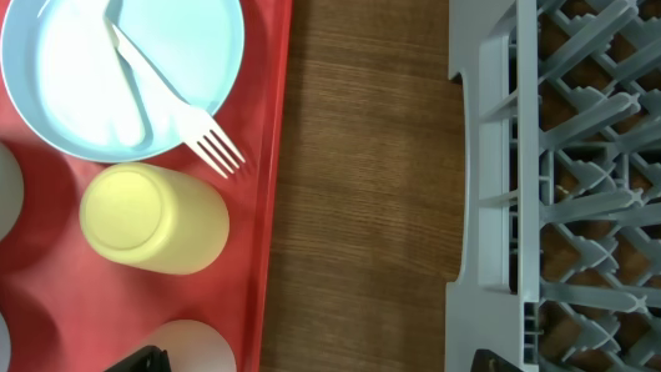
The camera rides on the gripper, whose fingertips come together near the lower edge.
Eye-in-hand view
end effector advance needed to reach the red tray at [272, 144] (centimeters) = 22.7
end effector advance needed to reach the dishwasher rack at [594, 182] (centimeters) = 18.4
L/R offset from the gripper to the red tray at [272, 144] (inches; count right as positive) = -1.3
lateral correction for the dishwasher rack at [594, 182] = right
